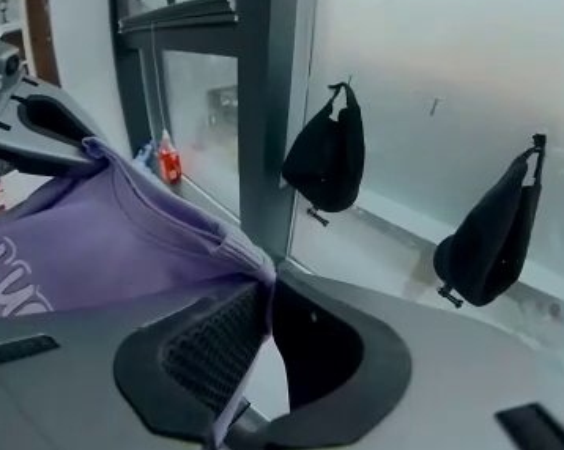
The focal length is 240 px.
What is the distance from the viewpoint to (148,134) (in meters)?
1.069

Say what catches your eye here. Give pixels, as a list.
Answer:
- purple cloth [70, 246]

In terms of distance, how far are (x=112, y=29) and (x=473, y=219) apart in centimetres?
133.8

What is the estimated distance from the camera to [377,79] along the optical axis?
1.035 ft

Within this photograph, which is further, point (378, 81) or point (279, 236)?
point (279, 236)

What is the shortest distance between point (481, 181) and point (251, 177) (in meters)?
0.411

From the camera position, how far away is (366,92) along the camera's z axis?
339 mm

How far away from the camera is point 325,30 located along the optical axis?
312 mm

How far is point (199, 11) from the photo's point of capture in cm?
36.1

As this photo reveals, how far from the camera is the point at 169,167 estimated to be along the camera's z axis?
37.54 inches

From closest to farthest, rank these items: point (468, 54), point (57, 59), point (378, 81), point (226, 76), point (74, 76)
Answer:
point (468, 54) < point (378, 81) < point (226, 76) < point (57, 59) < point (74, 76)

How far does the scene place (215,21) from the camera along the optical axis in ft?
1.157

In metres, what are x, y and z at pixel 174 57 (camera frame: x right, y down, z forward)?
(-0.376, -0.556, 0.631)

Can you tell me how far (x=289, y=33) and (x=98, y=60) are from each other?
0.997 metres

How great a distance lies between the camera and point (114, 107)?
2.915 feet

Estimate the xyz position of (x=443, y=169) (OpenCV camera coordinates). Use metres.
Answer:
(0.257, -0.075, 0.333)

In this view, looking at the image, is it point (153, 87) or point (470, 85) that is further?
point (153, 87)

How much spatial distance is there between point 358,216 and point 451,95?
0.312m
